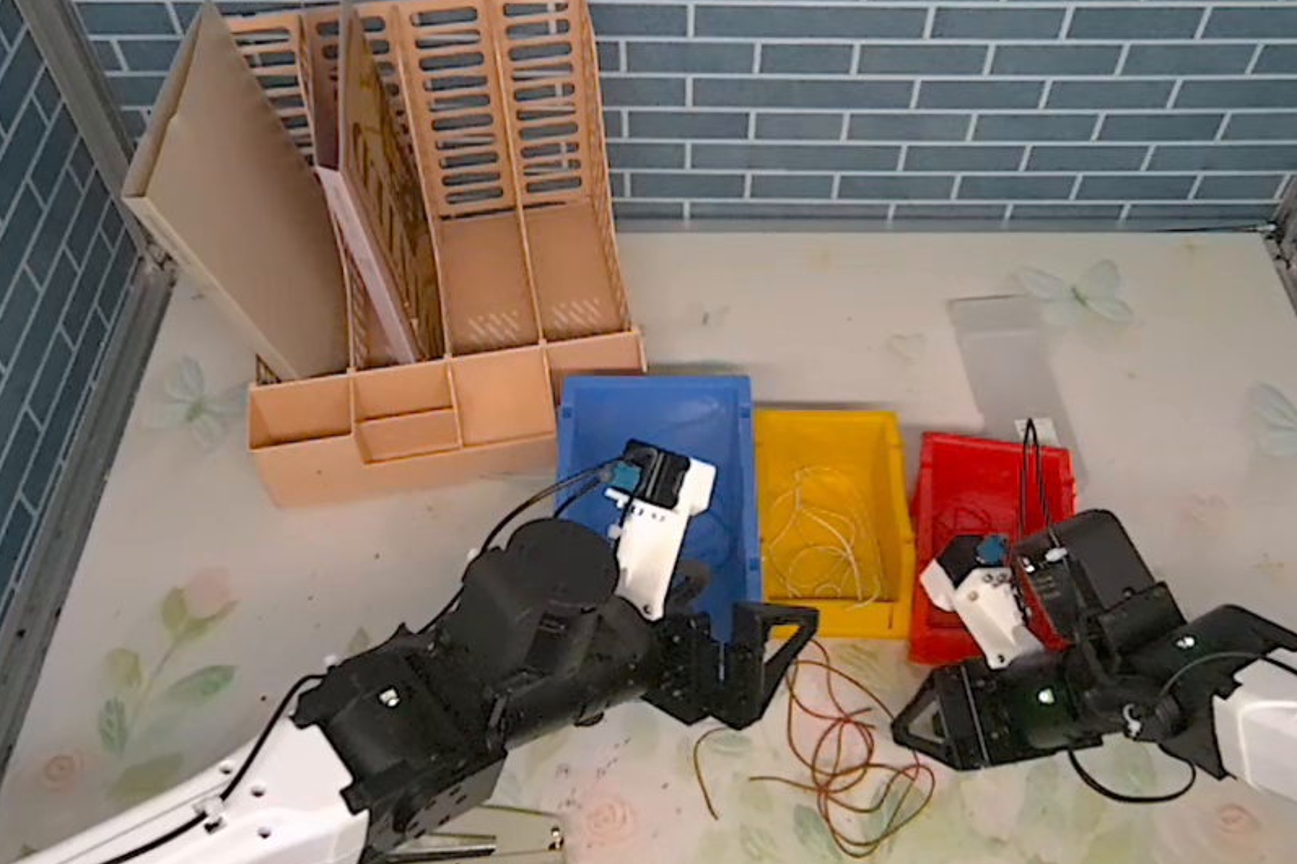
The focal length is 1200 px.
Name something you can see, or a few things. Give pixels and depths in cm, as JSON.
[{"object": "beige folder board", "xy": [220, 163], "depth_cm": 99.0}, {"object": "pink framed printed board", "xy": [368, 191], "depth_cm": 90.6}, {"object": "peach desk file organizer", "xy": [489, 108], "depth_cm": 111.9}]
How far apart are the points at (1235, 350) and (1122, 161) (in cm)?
21.9
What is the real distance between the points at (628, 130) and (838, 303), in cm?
26.8
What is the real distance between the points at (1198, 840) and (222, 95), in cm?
96.3
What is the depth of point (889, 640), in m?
0.94
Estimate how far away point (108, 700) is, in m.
0.91
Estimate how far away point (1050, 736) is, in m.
0.74
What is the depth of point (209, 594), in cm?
97.3
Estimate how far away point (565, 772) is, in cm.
88.0
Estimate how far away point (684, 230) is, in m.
1.27
